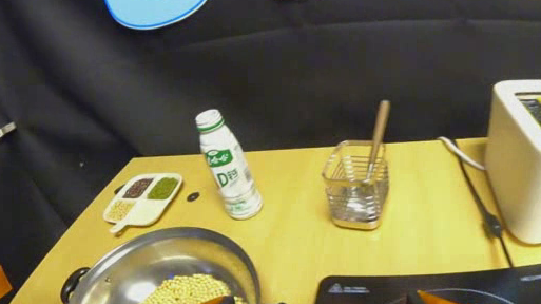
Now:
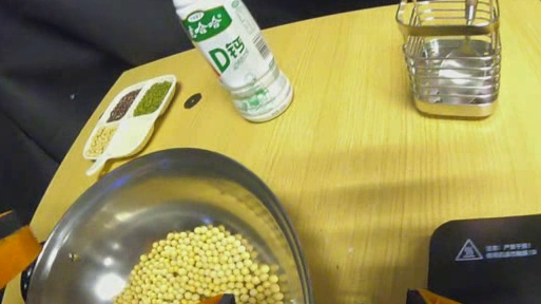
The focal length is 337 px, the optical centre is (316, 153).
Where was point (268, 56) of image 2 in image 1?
[251, 181]
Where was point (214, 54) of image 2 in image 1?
[219, 176]
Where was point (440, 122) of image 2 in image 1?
[346, 231]
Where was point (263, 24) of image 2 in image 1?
[250, 150]
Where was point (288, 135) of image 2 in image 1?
[255, 229]
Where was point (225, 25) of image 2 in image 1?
[228, 161]
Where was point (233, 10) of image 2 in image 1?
[234, 151]
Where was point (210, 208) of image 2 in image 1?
[208, 263]
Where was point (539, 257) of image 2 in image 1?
[369, 294]
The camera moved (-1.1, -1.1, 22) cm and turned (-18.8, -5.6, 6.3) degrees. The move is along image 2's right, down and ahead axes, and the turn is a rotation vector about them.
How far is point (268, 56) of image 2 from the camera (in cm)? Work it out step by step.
In image 1: (251, 181)
Lens distortion: too large to triangulate
Estimated depth ≈ 31.5 cm
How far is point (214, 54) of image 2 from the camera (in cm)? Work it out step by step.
In image 1: (219, 176)
Lens distortion: too large to triangulate
Estimated depth ≈ 28.3 cm
